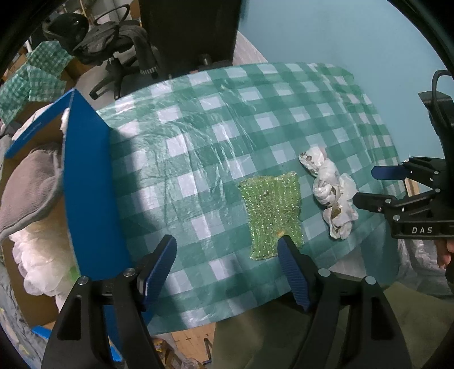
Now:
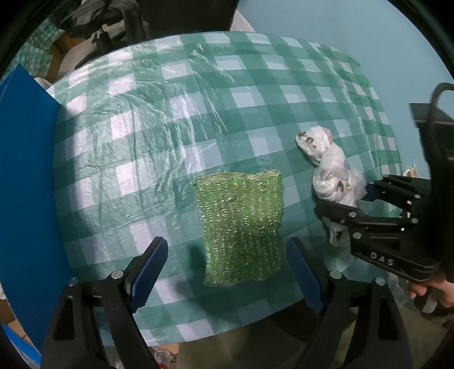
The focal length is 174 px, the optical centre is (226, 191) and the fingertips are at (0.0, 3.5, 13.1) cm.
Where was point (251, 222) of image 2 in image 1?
[280, 209]
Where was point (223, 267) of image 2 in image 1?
[263, 242]
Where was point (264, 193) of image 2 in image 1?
[287, 188]
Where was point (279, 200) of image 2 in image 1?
[298, 192]
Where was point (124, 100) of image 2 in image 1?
[175, 126]
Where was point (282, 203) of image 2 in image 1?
[300, 194]
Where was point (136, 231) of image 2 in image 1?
[197, 223]
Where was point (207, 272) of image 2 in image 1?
[253, 247]
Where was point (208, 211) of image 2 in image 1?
[251, 203]
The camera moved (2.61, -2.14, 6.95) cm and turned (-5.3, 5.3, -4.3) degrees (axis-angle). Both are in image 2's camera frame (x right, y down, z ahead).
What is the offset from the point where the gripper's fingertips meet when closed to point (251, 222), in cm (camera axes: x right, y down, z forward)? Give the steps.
In image 1: (280, 209)
Lens distortion: small
Without the rotation = (280, 209) rotated by (5.3, -5.3, 4.3) degrees = (262, 196)
Shift in y = 196 - 222 = -26 px
Pixels from centre = 196 - 191 = 5 px
Depth = (focal length * move down - pixels from centre * move ahead) / shift = (174 * (-2.14) - 5 * 6.95) / (-26) = (-372.36 - 34.75) / (-26) = -407.11 / (-26) = 15.7 cm
Right of the camera = (x - centre x) * depth / focal length = (251 - 226) * 15.7 / 174 = 2.3 cm
Down from the camera = (y - centre y) * depth / focal length = (222 - 191) * 15.7 / 174 = 2.8 cm
Offset = (right, down, depth) - fingertips = (2.3, 2.8, 15.7) - (0.0, 3.5, 13.1) = (2.3, -0.7, 2.6) cm
Would closing now pinch that exact spot? no
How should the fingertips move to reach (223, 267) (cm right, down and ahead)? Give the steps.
In image 1: (263, 242)
Lens distortion: small
Without the rotation = (263, 242) rotated by (5.3, -5.3, 4.3) degrees = (243, 226)
Shift in y = 226 - 267 = -41 px
Pixels from centre = 226 - 191 = 35 px
Depth = (focal length * move down - pixels from centre * move ahead) / shift = (174 * (-2.14) - 35 * 6.95) / (-41) = (-372.36 - 243.25) / (-41) = -615.61 / (-41) = 15.0 cm
Right of the camera: about -0.3 cm
Down from the camera: about 7.0 cm
Offset = (right, down, depth) - fingertips = (-0.3, 7.0, 15.0) - (0.0, 3.5, 13.1) = (-0.3, 3.5, 1.9) cm
Would closing now pinch that exact spot? no
